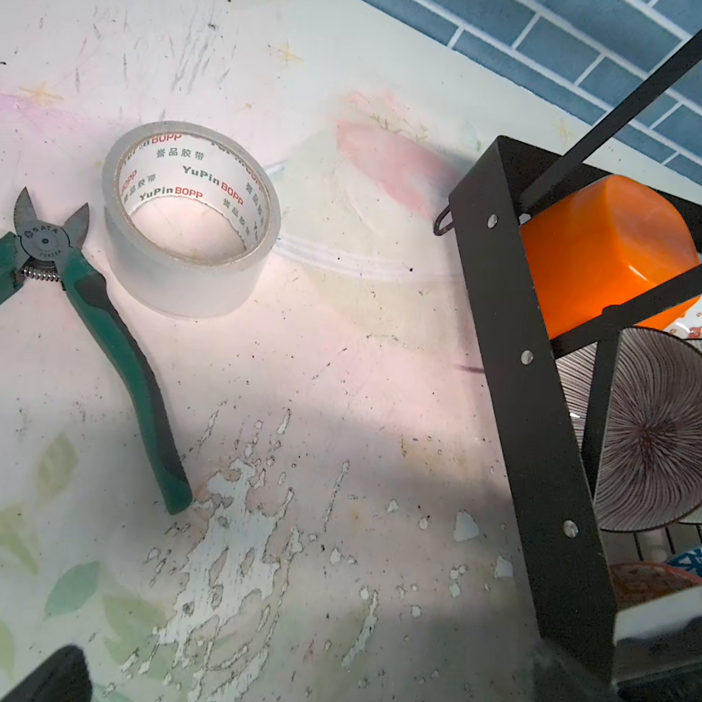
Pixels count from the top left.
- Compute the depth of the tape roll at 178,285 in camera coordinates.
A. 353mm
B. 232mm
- B
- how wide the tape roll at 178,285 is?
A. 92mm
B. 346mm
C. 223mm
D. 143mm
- A
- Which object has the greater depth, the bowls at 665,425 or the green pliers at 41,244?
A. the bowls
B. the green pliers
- A
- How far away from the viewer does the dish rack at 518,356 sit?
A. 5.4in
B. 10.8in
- B
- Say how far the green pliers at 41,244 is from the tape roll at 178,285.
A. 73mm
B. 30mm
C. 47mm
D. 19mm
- A
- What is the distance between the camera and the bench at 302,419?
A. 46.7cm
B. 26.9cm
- B
